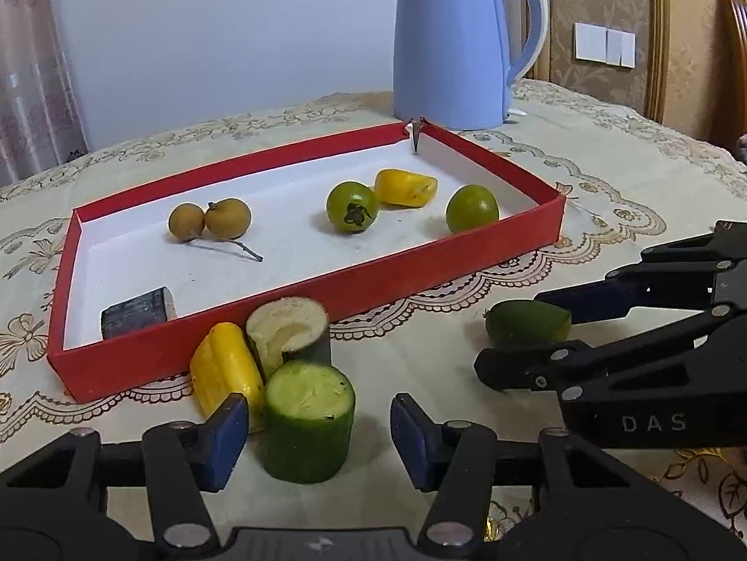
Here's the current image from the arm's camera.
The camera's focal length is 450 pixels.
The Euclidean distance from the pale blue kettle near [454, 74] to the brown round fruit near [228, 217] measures 35.1 cm.
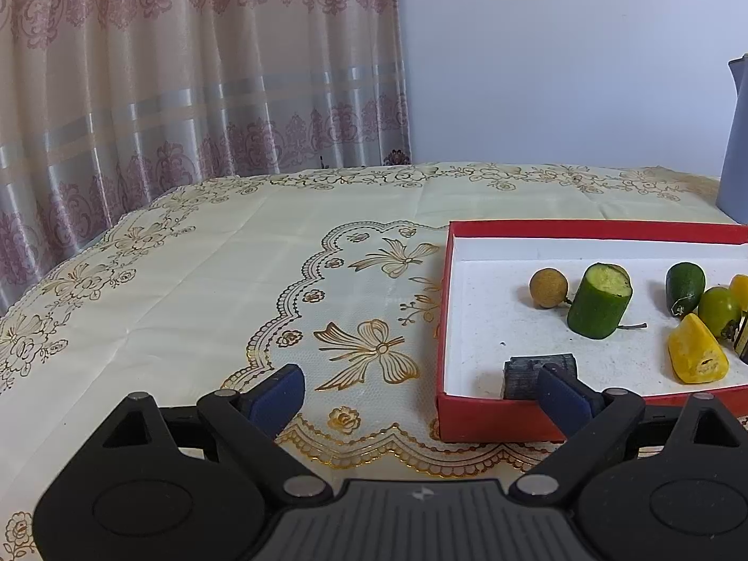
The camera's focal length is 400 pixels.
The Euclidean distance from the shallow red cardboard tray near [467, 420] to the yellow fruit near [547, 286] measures 11.8 cm.
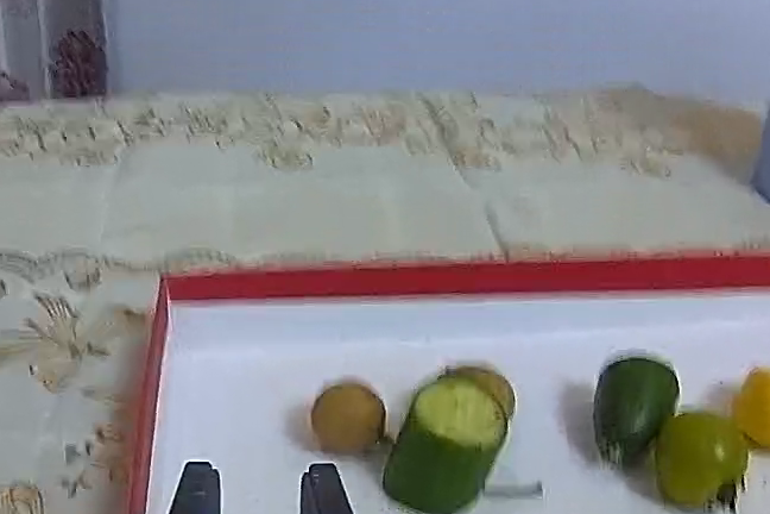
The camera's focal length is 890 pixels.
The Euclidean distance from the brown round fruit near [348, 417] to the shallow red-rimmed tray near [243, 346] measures 7.6 cm.
